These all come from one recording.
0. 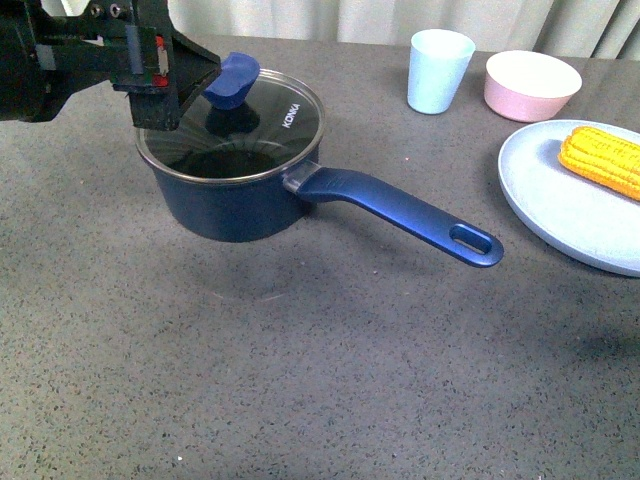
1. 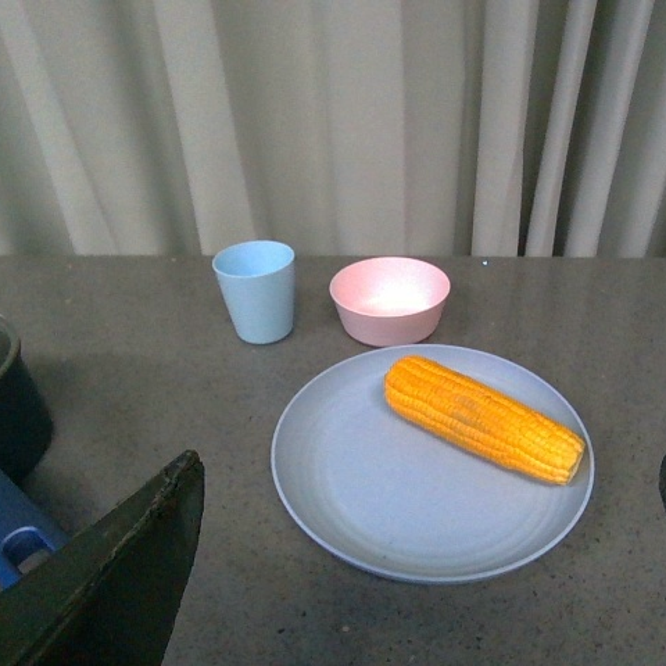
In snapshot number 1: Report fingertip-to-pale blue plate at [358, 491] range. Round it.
0.30 meters in a straight line.
